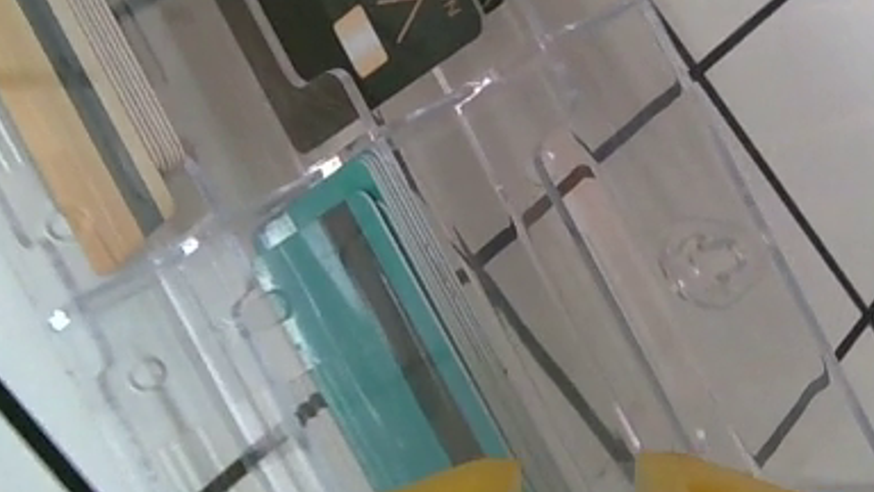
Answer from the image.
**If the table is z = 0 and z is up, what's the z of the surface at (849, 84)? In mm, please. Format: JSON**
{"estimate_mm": 0}

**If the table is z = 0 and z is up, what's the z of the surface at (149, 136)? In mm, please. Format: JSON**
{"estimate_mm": 55}

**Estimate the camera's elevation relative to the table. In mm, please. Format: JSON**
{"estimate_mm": 218}

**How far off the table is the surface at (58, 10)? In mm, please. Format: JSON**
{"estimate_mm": 53}

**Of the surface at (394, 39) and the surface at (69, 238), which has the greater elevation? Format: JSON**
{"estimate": "surface at (394, 39)"}

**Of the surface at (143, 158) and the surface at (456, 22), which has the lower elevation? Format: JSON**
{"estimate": "surface at (143, 158)"}

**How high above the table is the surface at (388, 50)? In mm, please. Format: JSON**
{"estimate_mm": 77}

